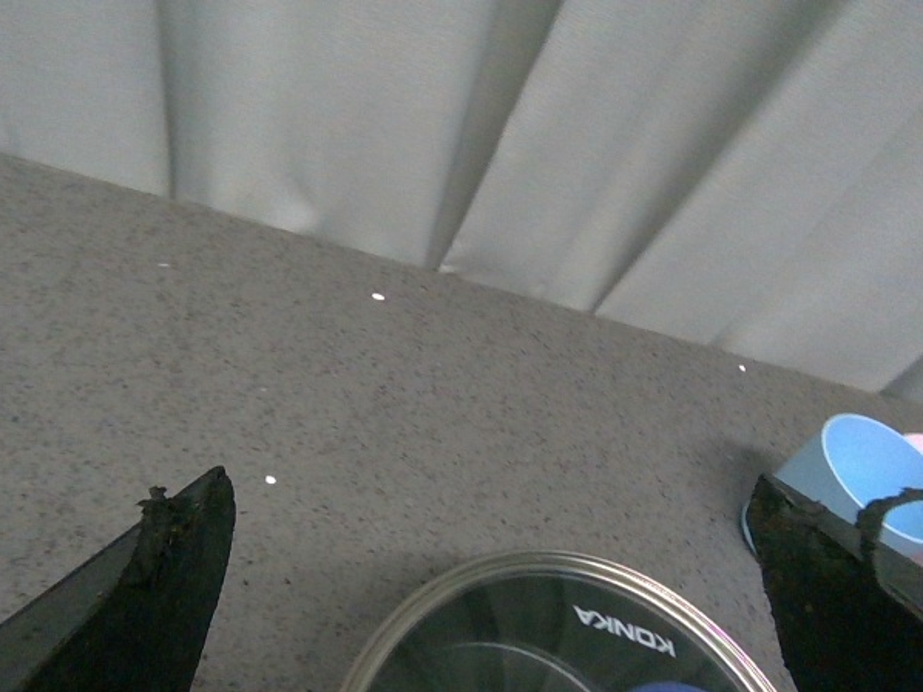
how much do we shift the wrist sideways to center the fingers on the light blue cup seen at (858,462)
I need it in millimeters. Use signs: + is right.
233
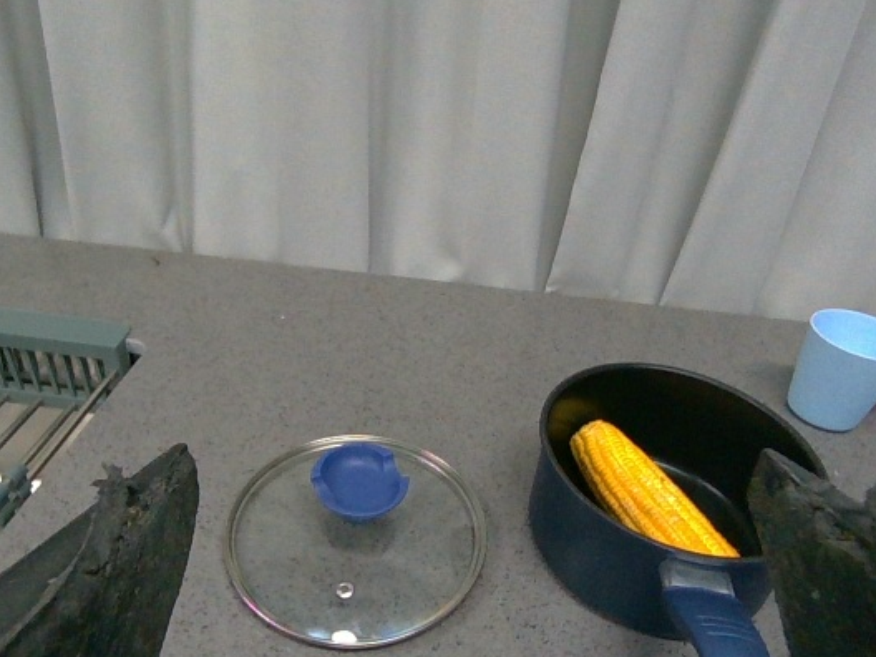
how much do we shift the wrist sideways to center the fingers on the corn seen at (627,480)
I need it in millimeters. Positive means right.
128
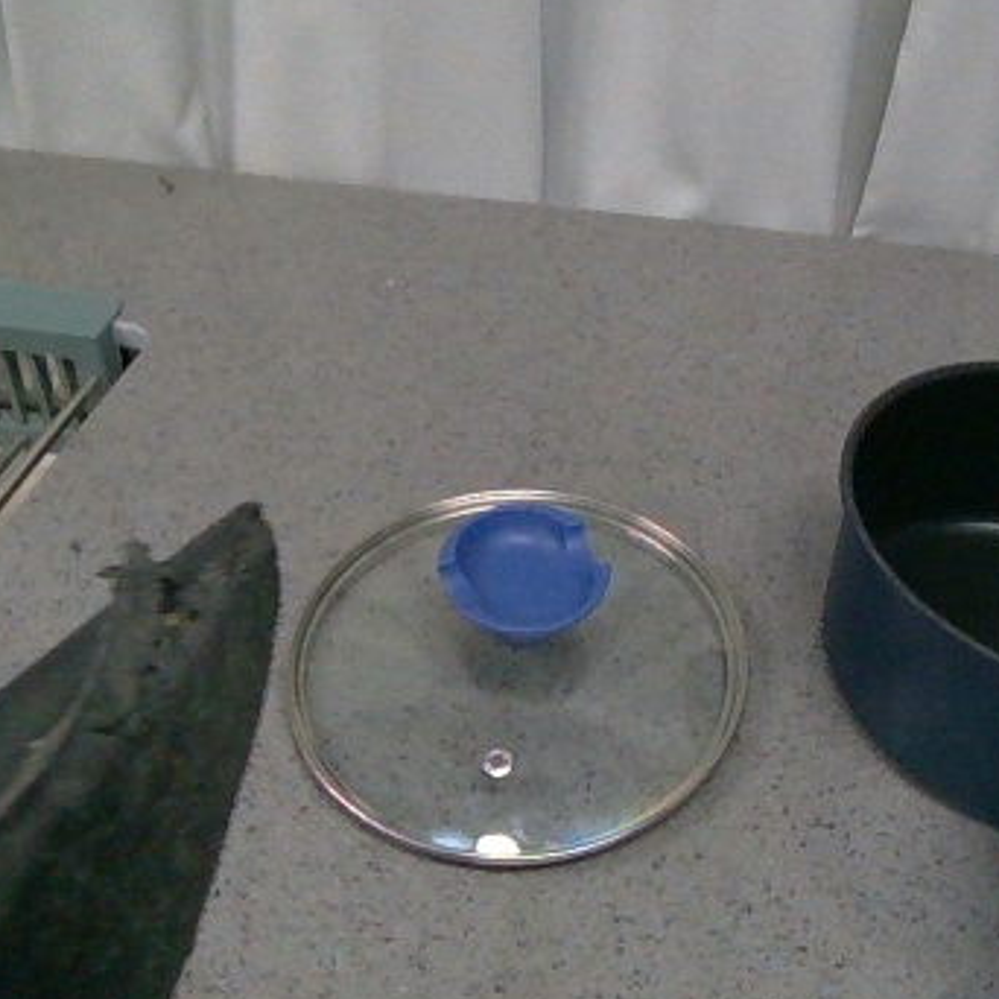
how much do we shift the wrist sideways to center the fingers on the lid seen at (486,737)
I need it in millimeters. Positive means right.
-56
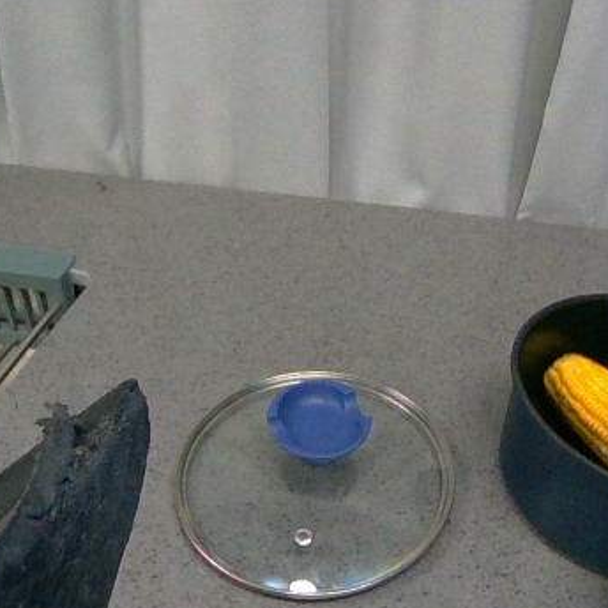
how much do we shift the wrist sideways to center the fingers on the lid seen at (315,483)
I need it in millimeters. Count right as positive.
-45
